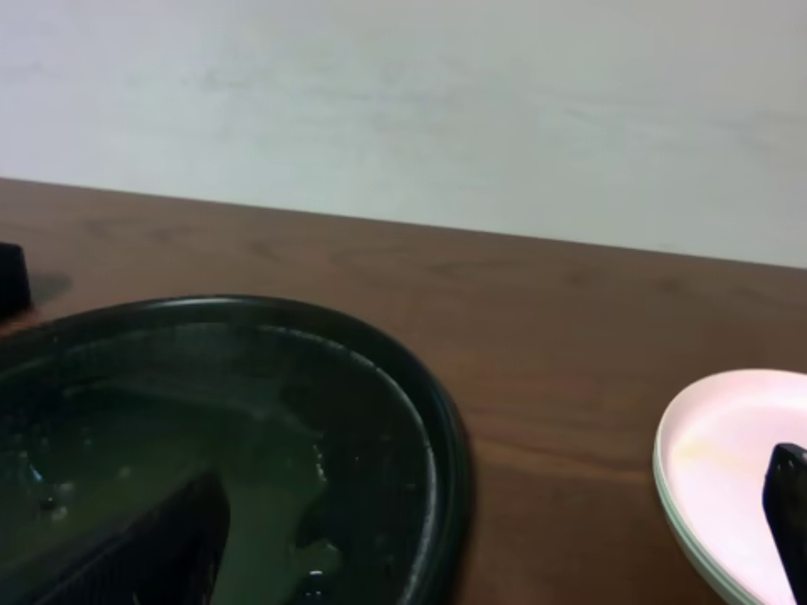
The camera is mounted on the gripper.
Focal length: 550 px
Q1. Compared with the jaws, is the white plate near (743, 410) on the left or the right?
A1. Confirmed: right.

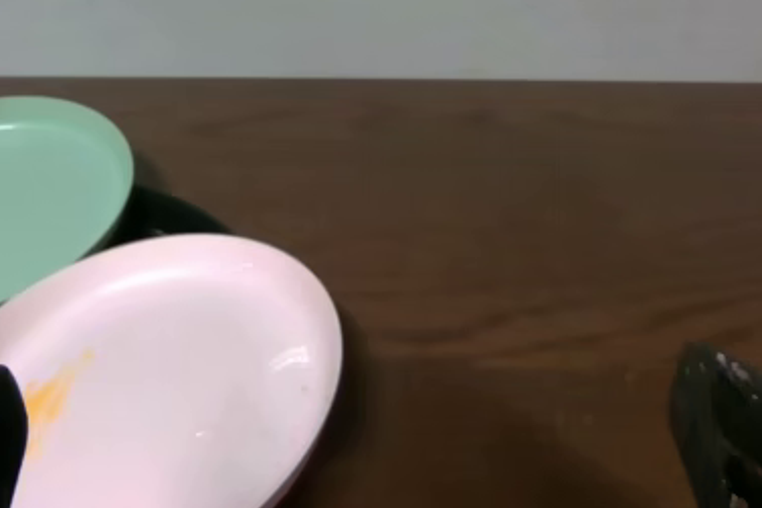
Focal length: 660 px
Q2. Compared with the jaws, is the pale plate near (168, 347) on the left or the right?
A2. Confirmed: left.

